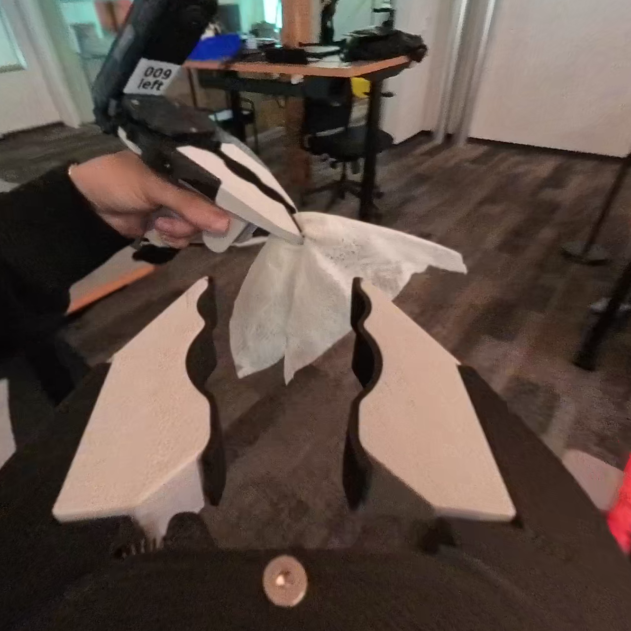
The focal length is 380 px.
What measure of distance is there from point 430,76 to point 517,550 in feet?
16.38

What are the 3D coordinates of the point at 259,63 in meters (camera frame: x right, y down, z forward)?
(-0.292, -1.261, 1.879)

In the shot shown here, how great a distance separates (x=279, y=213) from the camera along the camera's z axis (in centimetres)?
25.3

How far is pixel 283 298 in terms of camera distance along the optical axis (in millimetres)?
265

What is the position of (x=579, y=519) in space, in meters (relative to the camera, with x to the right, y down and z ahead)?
(0.041, 0.032, 0.065)

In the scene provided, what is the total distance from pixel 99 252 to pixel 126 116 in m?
0.11

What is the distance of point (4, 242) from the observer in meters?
0.26

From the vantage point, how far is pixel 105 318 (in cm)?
201.3

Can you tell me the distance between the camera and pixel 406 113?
13.428 feet

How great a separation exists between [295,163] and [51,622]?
11.834ft

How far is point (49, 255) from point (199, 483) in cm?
28.6

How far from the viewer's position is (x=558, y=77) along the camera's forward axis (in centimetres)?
363.8

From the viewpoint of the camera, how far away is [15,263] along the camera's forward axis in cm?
26.4

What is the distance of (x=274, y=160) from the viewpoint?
4006 mm

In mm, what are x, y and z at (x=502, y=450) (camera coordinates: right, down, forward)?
(34, 25, 75)

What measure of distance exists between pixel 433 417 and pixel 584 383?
196.6 cm

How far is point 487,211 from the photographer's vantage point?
2999mm
